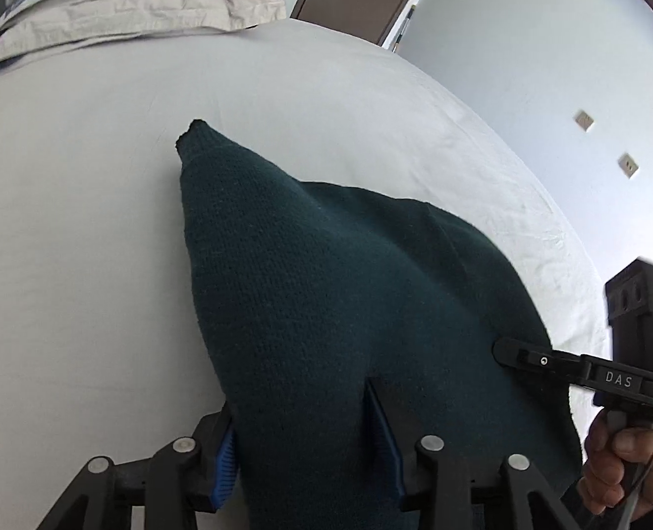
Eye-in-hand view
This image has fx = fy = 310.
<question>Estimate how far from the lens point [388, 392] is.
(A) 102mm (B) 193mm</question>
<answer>A</answer>
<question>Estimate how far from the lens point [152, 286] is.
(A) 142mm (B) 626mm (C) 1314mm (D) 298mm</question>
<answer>A</answer>
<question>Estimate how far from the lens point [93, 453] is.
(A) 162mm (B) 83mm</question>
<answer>B</answer>
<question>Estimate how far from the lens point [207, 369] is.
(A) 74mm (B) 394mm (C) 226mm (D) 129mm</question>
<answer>D</answer>
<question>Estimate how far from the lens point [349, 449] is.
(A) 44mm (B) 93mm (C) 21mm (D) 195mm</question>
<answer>B</answer>
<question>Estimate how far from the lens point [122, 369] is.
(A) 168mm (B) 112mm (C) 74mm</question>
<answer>B</answer>
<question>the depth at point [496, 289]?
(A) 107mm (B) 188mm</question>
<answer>B</answer>
